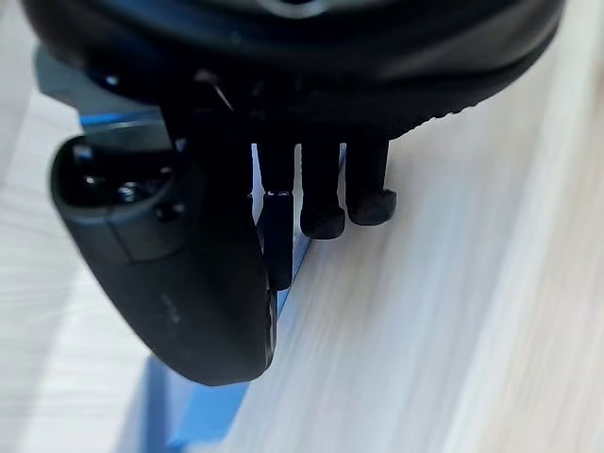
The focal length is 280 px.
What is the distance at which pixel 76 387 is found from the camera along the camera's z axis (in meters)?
0.357

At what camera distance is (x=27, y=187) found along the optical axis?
292 millimetres

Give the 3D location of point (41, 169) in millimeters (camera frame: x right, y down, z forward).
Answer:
(-277, -63, 295)

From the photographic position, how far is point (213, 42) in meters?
0.040

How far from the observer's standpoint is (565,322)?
76 millimetres

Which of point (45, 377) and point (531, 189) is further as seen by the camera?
point (45, 377)

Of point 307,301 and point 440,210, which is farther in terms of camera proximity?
point 307,301

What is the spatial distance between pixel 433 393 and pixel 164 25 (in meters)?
0.114

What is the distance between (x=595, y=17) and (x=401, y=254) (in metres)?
0.090

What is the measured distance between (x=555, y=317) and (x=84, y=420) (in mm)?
512

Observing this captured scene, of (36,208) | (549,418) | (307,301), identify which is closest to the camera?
(549,418)

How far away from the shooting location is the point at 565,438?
0.073 m

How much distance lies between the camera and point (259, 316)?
76 mm

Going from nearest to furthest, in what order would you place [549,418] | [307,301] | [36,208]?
[549,418], [307,301], [36,208]

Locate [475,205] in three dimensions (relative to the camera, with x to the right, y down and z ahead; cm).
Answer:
(5.4, -0.8, 9.2)

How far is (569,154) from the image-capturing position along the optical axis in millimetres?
78

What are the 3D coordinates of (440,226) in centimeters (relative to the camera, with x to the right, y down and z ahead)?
(4.7, -0.1, 9.9)

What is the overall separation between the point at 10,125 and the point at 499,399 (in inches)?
16.63

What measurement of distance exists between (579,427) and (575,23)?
113 mm

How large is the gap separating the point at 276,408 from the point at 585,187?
0.154m

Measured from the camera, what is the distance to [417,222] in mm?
106

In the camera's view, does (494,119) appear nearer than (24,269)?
Yes

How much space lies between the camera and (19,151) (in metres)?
0.281
